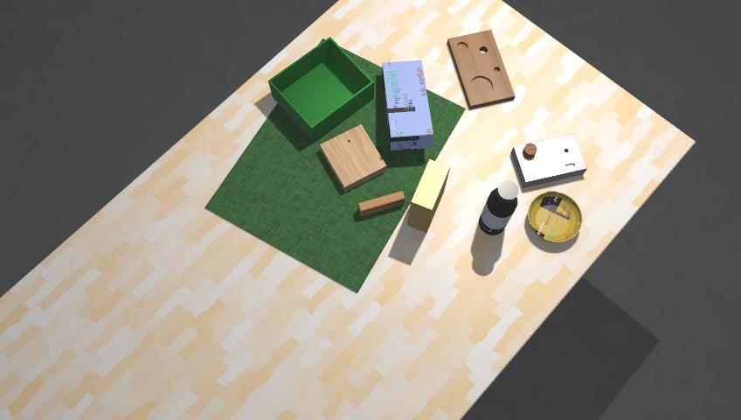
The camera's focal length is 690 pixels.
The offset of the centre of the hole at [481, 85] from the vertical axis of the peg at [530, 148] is 15.0 centimetres.
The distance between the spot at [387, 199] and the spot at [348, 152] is 10.7 centimetres.
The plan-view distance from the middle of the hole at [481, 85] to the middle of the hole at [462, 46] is 8.5 centimetres.
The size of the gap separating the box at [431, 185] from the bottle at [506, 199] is 6.9 centimetres.
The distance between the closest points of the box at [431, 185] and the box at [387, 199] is 1.7 centimetres.
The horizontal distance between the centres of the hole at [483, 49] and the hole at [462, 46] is 3.8 centimetres.
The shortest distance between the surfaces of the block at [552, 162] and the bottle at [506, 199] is 5.8 centimetres.
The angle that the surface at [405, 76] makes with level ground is 13°.
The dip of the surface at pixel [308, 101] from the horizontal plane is 0°.
